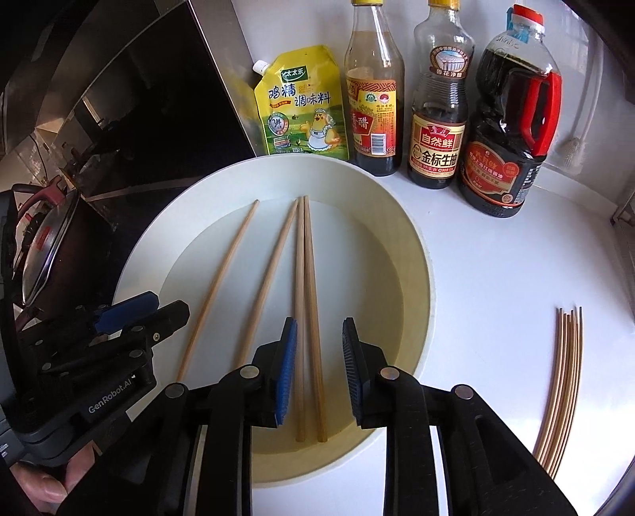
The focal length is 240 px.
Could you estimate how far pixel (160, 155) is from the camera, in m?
0.336
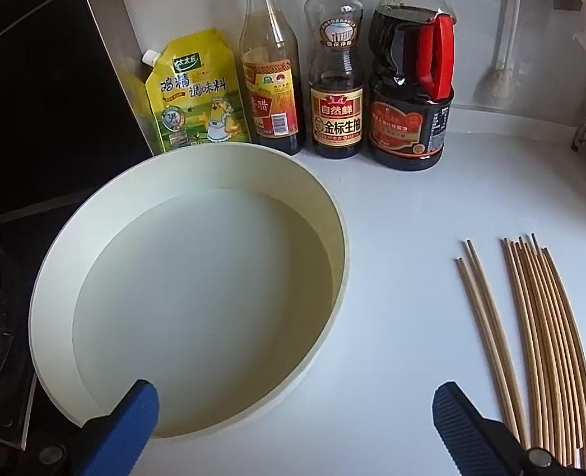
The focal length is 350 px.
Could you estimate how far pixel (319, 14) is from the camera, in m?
0.297
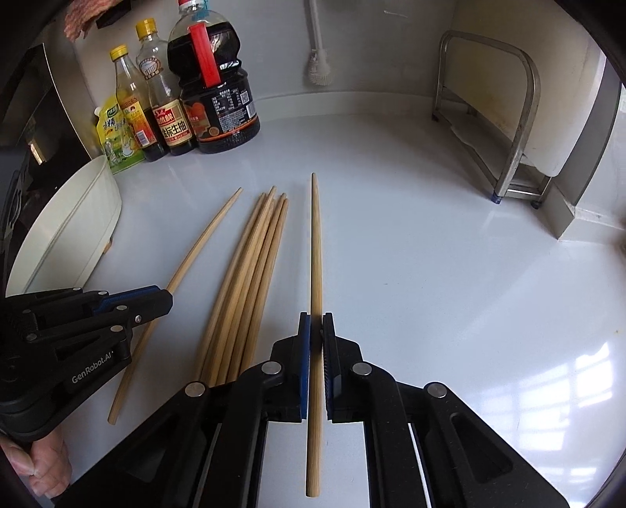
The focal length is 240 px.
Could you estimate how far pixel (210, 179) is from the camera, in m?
0.266
